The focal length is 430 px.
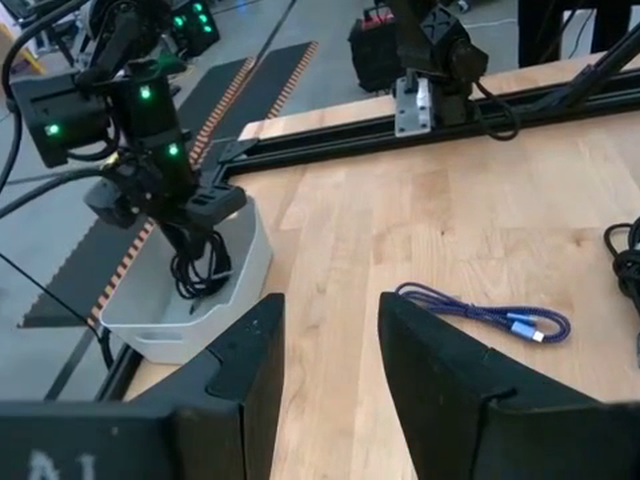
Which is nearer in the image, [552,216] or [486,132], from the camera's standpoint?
[552,216]

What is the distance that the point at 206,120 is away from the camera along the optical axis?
10.116ft

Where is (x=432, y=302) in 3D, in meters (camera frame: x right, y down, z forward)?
(0.111, 0.062, 0.437)

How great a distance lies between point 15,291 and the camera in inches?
87.72

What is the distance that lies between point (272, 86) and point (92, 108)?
119.30 inches

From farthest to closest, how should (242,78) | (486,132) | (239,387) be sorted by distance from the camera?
(242,78), (486,132), (239,387)

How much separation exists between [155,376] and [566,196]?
498mm

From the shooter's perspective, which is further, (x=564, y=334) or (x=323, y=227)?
(x=323, y=227)

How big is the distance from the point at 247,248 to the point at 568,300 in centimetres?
36.0

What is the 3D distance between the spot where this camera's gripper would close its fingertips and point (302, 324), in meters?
0.363

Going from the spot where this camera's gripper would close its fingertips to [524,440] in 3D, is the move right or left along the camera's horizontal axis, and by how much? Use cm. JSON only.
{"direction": "right", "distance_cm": 2.1}

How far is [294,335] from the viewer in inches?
18.00

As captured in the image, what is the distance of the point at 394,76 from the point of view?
257.3 cm

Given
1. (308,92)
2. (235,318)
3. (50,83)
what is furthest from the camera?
(308,92)

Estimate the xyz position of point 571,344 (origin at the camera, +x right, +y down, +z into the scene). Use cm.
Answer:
(21.0, 8.8, 37.3)

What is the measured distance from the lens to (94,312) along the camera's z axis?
6.186 feet

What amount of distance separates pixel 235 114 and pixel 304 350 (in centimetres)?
283.9

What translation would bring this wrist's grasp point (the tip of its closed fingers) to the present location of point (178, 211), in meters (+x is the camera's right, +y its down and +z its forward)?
(-0.144, -0.049, 0.311)

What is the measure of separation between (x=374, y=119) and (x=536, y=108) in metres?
0.229

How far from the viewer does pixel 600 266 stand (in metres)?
0.420

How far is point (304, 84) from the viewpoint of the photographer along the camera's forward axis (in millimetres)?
3058

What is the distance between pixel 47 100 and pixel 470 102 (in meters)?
0.526

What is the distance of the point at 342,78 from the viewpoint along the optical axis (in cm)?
295.4

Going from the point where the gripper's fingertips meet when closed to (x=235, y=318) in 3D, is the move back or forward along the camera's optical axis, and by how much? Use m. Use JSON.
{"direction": "forward", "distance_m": 0.322}

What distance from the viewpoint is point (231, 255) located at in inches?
22.35

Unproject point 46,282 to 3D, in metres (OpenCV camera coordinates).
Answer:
(-1.461, 0.223, 2.193)

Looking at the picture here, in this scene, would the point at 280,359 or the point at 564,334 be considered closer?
the point at 280,359
